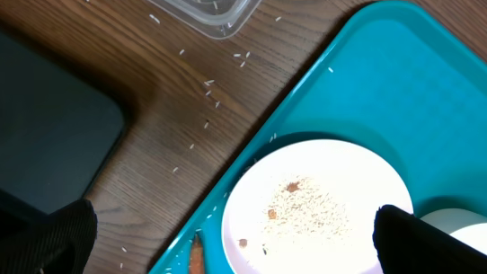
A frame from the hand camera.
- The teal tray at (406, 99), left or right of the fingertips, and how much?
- 164 mm to the right
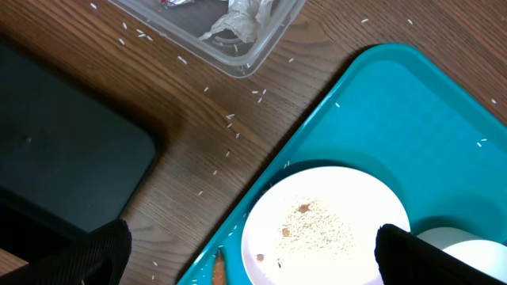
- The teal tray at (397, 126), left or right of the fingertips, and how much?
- 155 mm to the right
